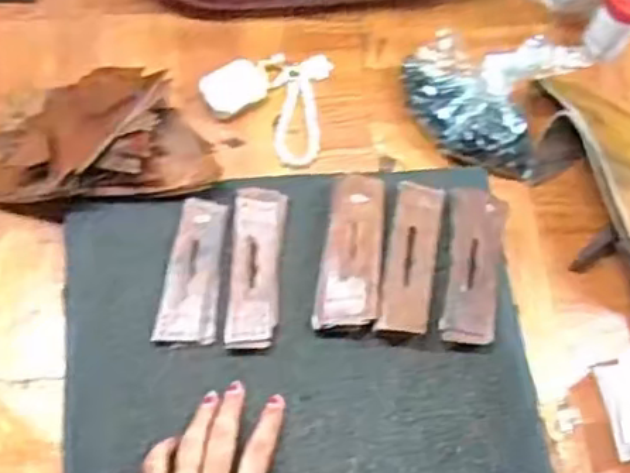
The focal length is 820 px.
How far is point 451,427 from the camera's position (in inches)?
22.67

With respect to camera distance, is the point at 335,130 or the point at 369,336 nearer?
the point at 369,336

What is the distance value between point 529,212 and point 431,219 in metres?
0.113

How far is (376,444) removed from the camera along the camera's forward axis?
22.38 inches

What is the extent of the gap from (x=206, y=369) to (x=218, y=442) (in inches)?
2.59

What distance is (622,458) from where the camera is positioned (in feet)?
1.952

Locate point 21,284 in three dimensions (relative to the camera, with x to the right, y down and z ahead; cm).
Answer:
(-22.9, 3.8, 63.6)

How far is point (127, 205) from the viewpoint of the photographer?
630mm

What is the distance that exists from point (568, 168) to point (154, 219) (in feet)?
1.117

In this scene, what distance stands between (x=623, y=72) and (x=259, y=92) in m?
0.333

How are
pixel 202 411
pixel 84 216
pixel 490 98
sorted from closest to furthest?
1. pixel 202 411
2. pixel 84 216
3. pixel 490 98

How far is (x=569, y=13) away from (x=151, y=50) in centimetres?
37.3

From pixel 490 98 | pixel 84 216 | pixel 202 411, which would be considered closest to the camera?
pixel 202 411

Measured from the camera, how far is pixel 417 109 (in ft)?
2.316

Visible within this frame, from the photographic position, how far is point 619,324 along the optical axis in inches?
25.53

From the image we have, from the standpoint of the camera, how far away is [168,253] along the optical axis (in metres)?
0.616

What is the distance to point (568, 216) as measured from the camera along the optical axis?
69.4 centimetres

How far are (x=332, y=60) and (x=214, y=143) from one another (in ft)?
0.427

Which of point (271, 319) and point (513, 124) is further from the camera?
point (513, 124)

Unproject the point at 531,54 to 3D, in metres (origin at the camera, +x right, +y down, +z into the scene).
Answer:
(0.175, -0.146, 0.685)

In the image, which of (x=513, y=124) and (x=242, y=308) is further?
(x=513, y=124)

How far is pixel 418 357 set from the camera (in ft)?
1.937

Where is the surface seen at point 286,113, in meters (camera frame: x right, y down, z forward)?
(-0.025, -0.104, 0.713)
